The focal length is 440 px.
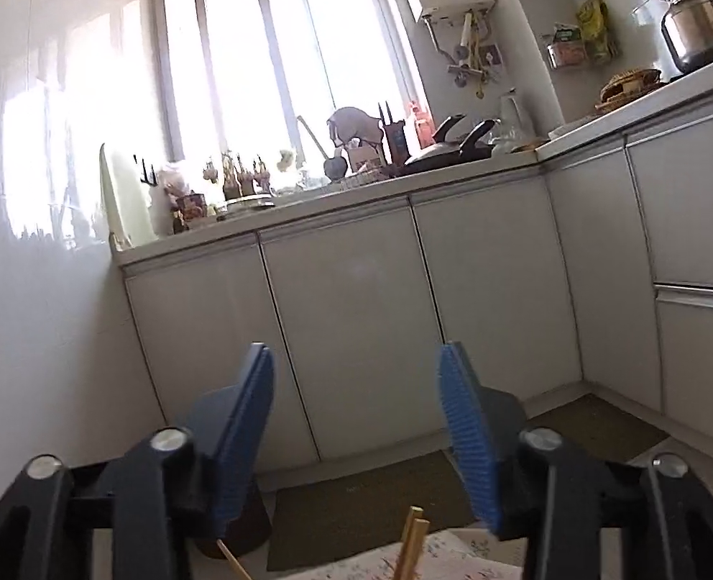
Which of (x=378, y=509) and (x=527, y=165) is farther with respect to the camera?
(x=527, y=165)

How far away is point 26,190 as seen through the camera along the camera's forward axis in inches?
27.65

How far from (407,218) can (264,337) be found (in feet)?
1.59

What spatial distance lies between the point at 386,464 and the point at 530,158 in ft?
3.13

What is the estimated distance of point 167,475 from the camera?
7.2cm

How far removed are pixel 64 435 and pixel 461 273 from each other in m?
1.01

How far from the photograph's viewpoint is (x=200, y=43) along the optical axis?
1.72 metres

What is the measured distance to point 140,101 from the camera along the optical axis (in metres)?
1.44

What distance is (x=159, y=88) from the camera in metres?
1.68

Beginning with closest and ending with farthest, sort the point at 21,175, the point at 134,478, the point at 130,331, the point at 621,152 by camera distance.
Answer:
the point at 134,478 → the point at 21,175 → the point at 621,152 → the point at 130,331

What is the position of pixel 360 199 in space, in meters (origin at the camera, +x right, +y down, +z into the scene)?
(0.010, -0.230, 1.118)

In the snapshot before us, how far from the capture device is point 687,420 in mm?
750

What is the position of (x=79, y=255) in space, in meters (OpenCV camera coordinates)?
(-0.648, -0.064, 0.891)

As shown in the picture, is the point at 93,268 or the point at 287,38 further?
the point at 287,38

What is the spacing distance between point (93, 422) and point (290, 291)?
1.935 ft

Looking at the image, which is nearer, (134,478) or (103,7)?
(134,478)

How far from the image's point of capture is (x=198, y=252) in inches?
43.67

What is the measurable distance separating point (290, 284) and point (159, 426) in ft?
1.79

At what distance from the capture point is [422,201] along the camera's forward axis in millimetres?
1136

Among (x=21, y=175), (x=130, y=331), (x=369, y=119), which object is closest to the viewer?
(x=21, y=175)

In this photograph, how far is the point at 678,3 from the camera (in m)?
0.63

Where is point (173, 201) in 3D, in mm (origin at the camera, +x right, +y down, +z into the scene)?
(-720, -336, 1612)

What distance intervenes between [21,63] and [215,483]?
3.488 ft
